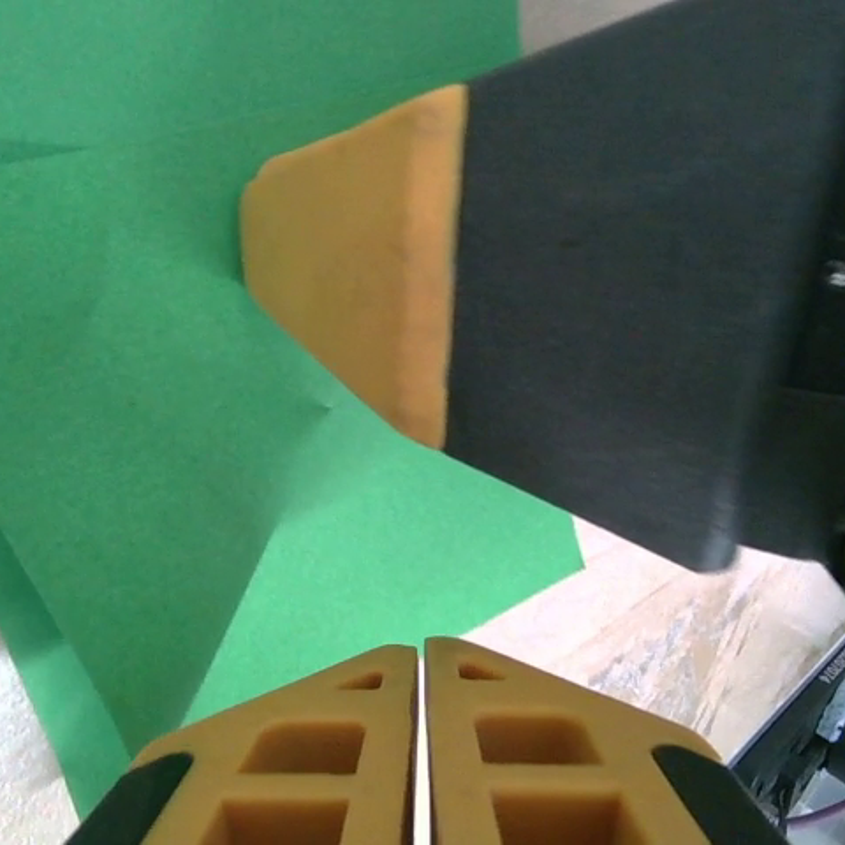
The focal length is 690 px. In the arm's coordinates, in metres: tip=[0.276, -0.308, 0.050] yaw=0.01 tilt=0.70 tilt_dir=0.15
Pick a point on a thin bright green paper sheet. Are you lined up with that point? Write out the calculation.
Thin bright green paper sheet: at (192, 527)
Spot straight below the gripper: (292, 564)
Error right in the picture ≈ -0.017 m
Error up in the picture ≈ 0.013 m
Picture right, in the arm's axes = (cos(yaw), sin(yaw)) = (cos(0.01), sin(0.01)) = (1.000, 0.010)
Picture up, in the arm's axes = (-sin(yaw), cos(yaw)) = (-0.010, 1.000)
Move = error right × picture right + error up × picture up = -0.017 × (1.000, 0.010) + 0.013 × (-0.010, 1.000) = (-0.017, 0.013) m
Target = tip + move = (0.276, -0.308) + (-0.017, 0.013) = (0.259, -0.295) m
Length of the move = √((-0.017)² + 0.013²) = 0.021 m
Lined up (within 0.02 m)? 0.021 ≥ 0.02, so no
